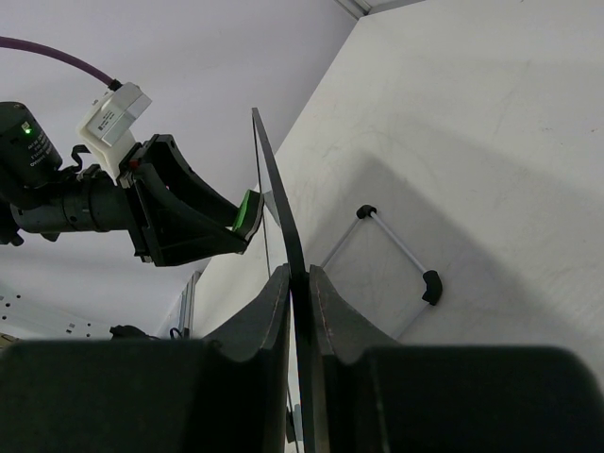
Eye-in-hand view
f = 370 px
From the camera's viewpoint, the closer of pixel (377, 310) and pixel (14, 317) is pixel (377, 310).
From the lens, pixel (399, 186) is about 0.365 m away.
The depth of pixel (578, 154) is 0.223 m.
Comparing pixel (178, 238) and pixel (584, 136), the more distant object is pixel (178, 238).
